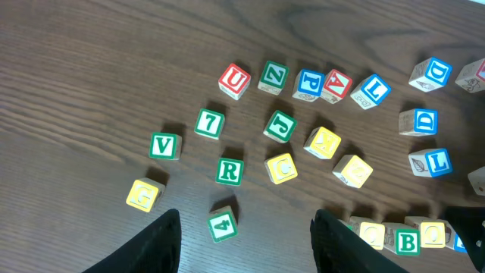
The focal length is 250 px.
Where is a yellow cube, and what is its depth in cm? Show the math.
Pixel: (280, 165)
Edge pixels: (268, 173), (293, 163)
Span in the image = √((293 - 268)² + (173 - 163)²) = 27 px
Actual span ≈ 3.3 cm
Distance = focal length · actual span / span in the image = 250 · 3.3 / 27 = 30.6 cm
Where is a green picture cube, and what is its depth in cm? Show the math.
Pixel: (211, 118)
Edge pixels: (197, 120), (222, 127)
Span in the image = √((222 - 197)² + (127 - 120)²) = 26 px
Actual span ≈ 3.2 cm
Distance = focal length · actual span / span in the image = 250 · 3.2 / 26 = 30.8 cm
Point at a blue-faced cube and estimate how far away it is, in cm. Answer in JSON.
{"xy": [432, 72], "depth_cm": 31.3}
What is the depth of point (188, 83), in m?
0.329
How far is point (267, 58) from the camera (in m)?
0.337
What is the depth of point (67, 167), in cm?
31.3
